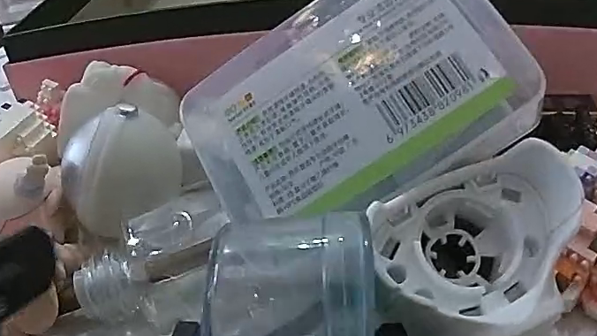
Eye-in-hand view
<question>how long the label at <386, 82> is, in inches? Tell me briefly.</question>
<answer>Roughly 2.8 in at its longest.</answer>
